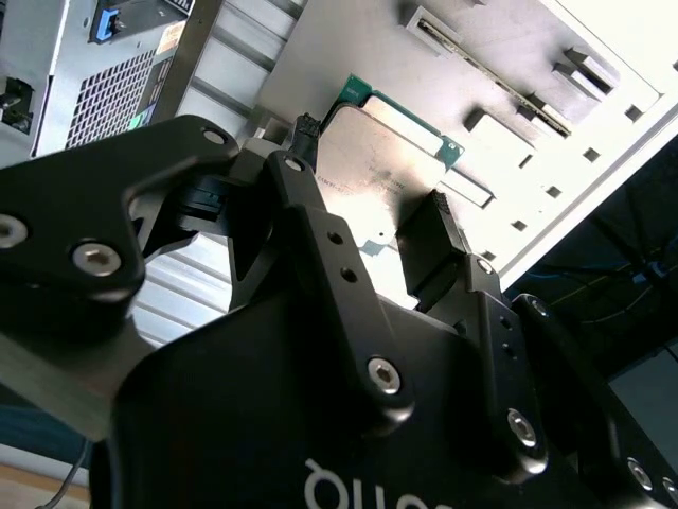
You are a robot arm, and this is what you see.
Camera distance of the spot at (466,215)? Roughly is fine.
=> The depth is 36 centimetres.
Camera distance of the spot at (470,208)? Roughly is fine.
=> The depth is 36 centimetres.
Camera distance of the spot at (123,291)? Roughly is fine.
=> The depth is 6 centimetres.
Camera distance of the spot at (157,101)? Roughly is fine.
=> The depth is 30 centimetres.
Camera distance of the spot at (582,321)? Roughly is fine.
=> The depth is 154 centimetres.
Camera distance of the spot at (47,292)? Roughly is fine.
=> The depth is 6 centimetres.
